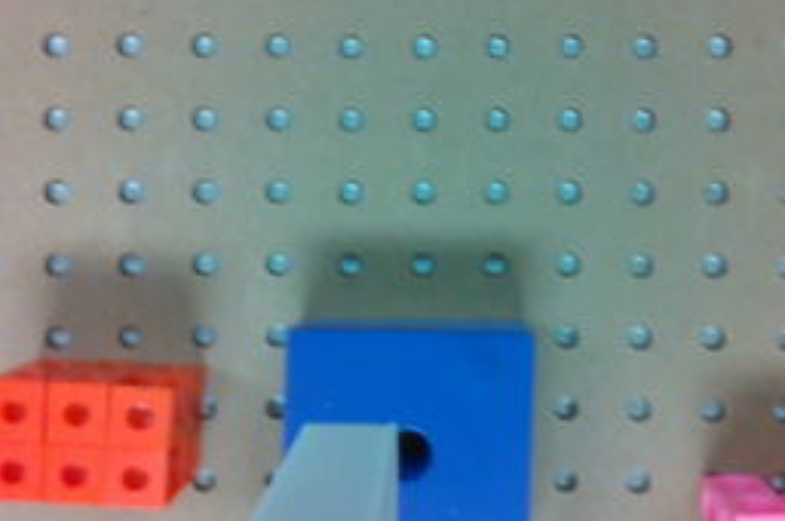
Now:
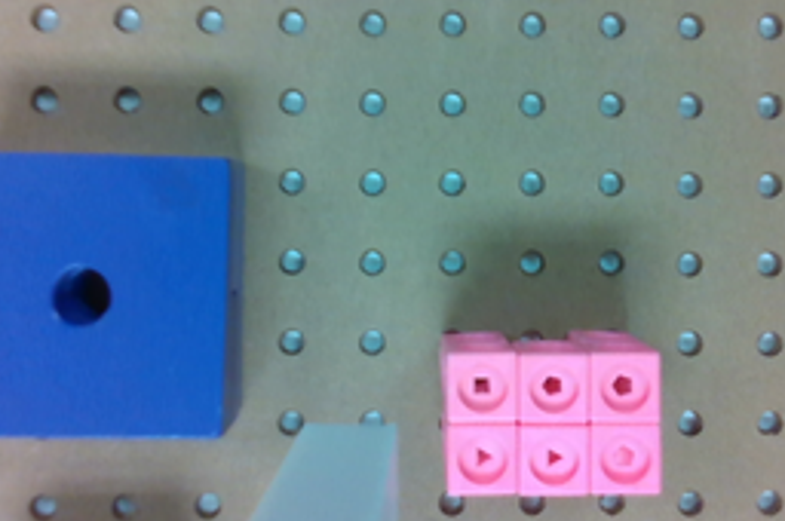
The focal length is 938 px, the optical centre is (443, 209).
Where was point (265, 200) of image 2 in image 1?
[542, 353]
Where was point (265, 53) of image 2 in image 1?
[544, 221]
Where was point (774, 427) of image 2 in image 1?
out of view
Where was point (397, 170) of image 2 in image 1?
[662, 326]
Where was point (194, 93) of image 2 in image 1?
[481, 258]
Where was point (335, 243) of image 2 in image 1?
[606, 392]
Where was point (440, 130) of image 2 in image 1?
[702, 290]
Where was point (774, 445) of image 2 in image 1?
out of view
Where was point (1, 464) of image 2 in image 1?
out of view
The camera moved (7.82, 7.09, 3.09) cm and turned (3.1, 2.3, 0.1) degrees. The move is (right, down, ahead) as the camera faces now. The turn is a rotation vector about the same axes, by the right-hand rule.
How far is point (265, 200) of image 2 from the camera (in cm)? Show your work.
Match in image 1: (542, 353)
Lens distortion: small
With the camera's turn undone = (542, 353) rotated by (-3.1, -2.3, -0.1) degrees = (505, 405)
Parallax in x = 505 - 265 = 240 px
Pixels from centre = 505 - 443 = 62 px
Depth = (focal length * move right - pixels from centre * move ahead) / parallax = (938 * 7.82 - 62 * 3.09) / 240 = (7335.16 - 191.58) / 240 = 7143.58 / 240 = 29.8 cm
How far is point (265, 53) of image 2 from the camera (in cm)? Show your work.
Match in image 1: (544, 221)
Lens distortion: small
With the camera's turn undone = (544, 221) rotated by (-3.1, -2.3, -0.1) degrees = (506, 272)
Parallax in x = 506 - 265 = 241 px
Pixels from centre = 506 - 443 = 63 px
Depth = (focal length * move right - pixels from centre * move ahead) / parallax = (938 * 7.82 - 63 * 3.09) / 241 = (7335.16 - 194.67) / 241 = 7140.49 / 241 = 29.6 cm
